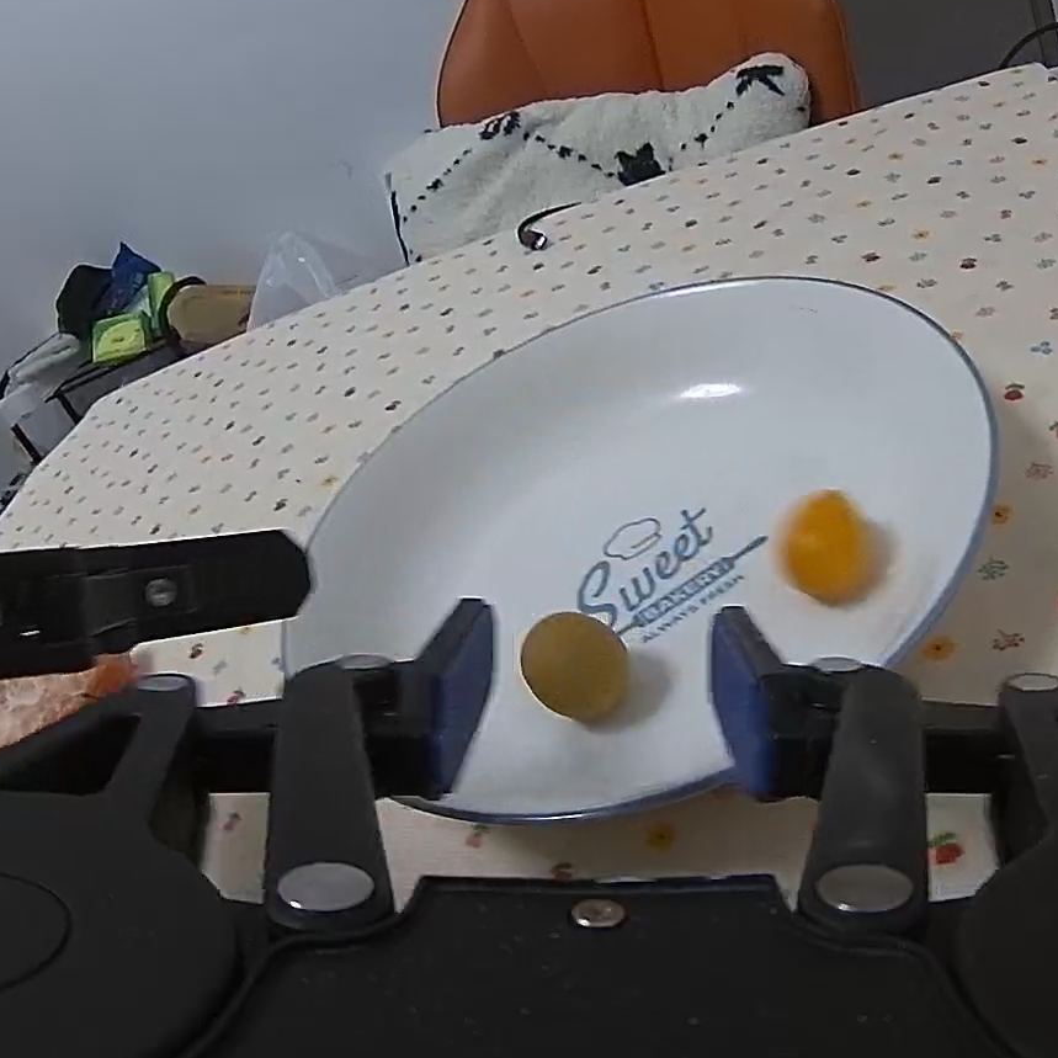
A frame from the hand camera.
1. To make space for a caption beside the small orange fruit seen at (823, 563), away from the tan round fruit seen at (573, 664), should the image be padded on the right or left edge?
right
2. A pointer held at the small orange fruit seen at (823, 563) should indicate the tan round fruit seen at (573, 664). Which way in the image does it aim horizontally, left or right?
left
